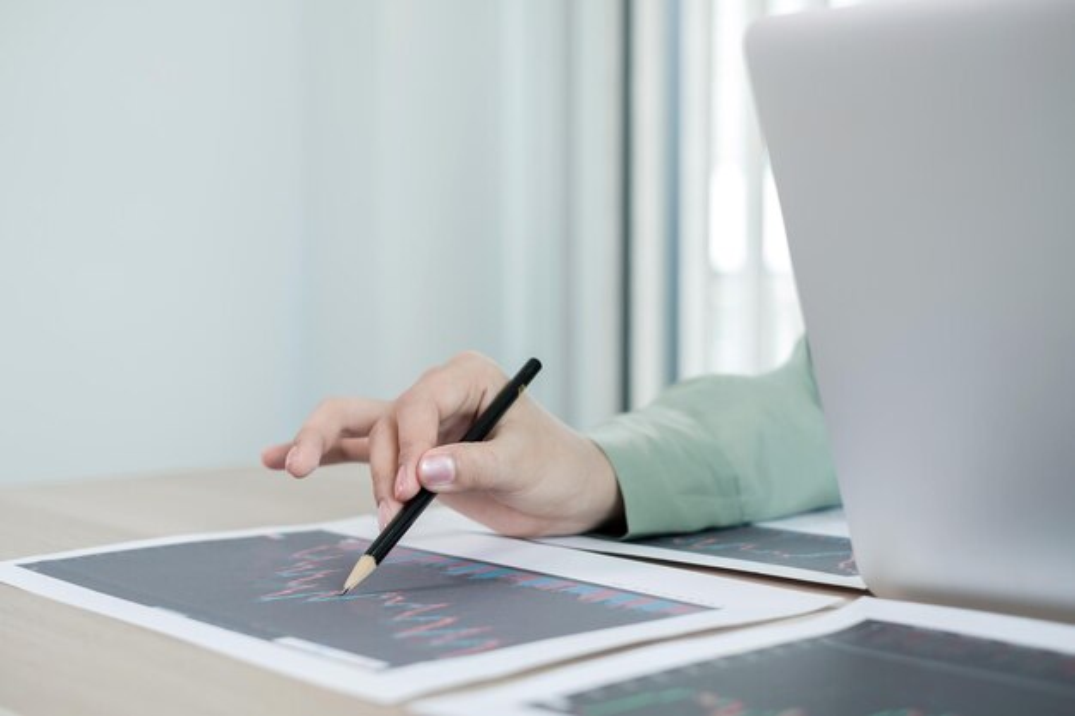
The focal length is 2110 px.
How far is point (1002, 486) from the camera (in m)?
0.847
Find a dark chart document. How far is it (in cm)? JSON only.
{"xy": [368, 613], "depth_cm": 87.4}
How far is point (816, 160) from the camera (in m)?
0.855
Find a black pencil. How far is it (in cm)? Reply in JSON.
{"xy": [426, 495], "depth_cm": 98.3}
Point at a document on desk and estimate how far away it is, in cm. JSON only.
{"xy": [751, 550], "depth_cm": 104.1}
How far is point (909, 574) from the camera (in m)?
0.889
